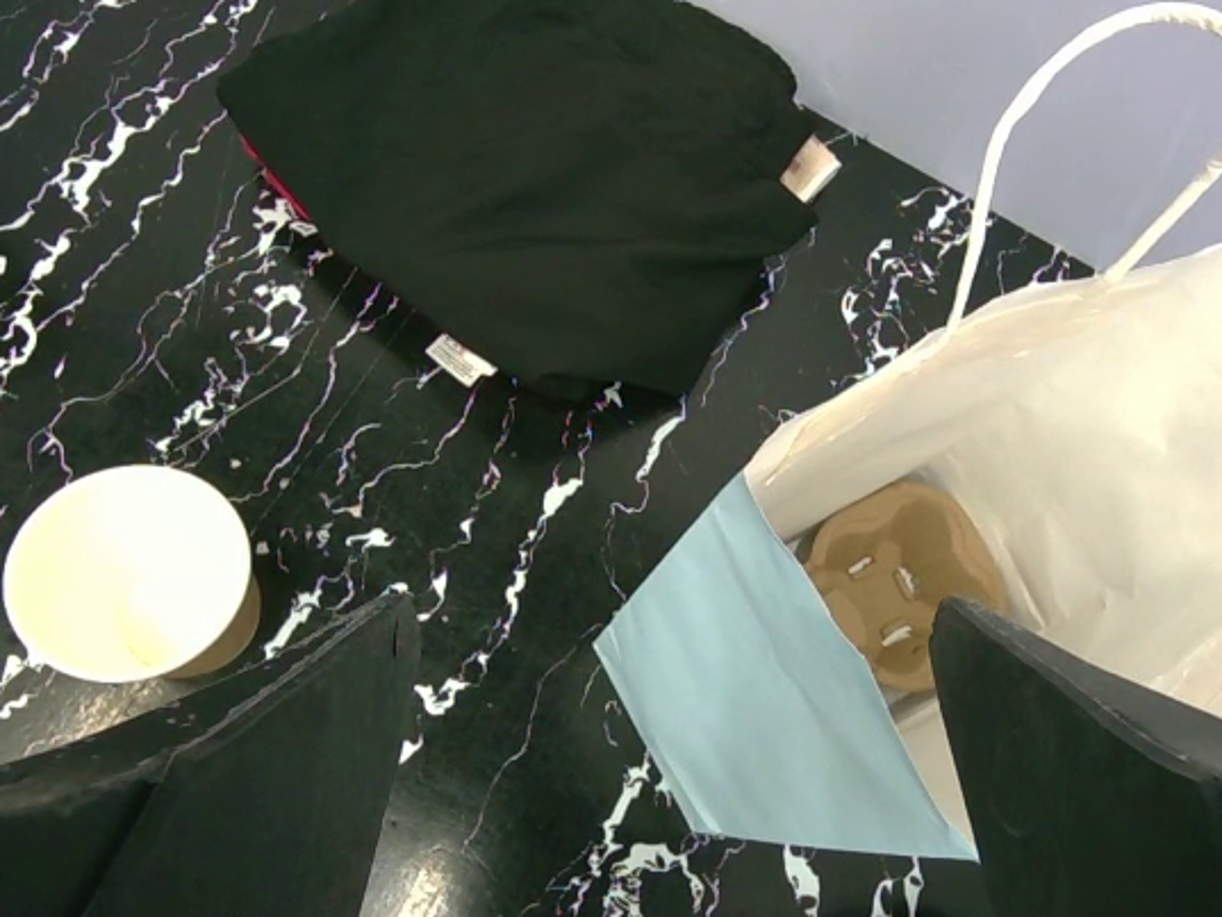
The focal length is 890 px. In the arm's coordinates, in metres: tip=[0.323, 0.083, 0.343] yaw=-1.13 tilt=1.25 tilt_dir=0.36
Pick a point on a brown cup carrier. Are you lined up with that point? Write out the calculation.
Brown cup carrier: pixel (904, 549)
Going straight down, the gripper lands at: (533, 773)
Offset right in the image: about 0.206 m
Offset up in the image: about 0.126 m
Image right, in the arm's axes = (cos(yaw), sin(yaw)) = (cos(-1.13), sin(-1.13)) = (0.427, -0.904)
Image up, in the arm's axes = (-sin(yaw), cos(yaw)) = (0.904, 0.427)
Move = offset right * image right + offset up * image up = 0.206 * (0.427, -0.904) + 0.126 * (0.904, 0.427) = (0.202, -0.132) m
New position = tip + move = (0.323, 0.083) + (0.202, -0.132) = (0.525, -0.049) m
Length of the move = sqrt(0.202^2 + (-0.132)^2) = 0.241 m
Lined up (within 0.02 m)? 0.241 >= 0.02, so no
